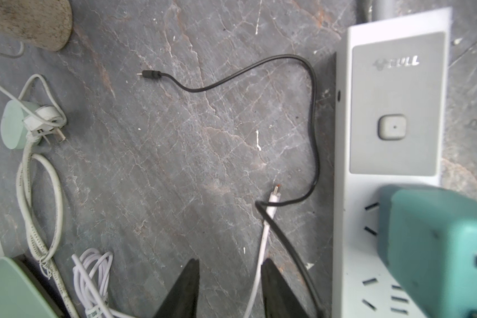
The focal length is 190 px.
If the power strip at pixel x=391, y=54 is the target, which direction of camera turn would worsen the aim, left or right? left
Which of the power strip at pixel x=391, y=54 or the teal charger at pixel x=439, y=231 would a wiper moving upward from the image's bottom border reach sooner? the teal charger
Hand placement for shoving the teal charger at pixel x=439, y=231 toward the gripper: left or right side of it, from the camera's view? right
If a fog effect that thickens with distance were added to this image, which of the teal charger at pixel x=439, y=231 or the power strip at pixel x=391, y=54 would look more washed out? the power strip
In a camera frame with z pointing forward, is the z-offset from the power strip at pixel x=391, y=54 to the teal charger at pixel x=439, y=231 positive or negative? negative
